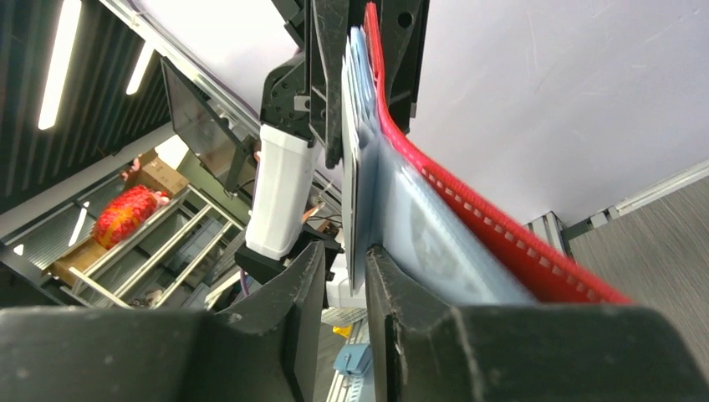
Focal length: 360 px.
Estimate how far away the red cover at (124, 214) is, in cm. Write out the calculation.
Real size ≈ 67.8 cm
Endpoints: (96, 241), (149, 191)
Size in the image = sqrt((149 - 96)^2 + (241 - 191)^2) = 73 px
Distance = focal length * real size / size in the image = 360 * 67.8 / 73 = 334.4 cm
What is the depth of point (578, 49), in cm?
52.7
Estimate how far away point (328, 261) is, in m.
0.460
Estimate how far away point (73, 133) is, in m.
3.298
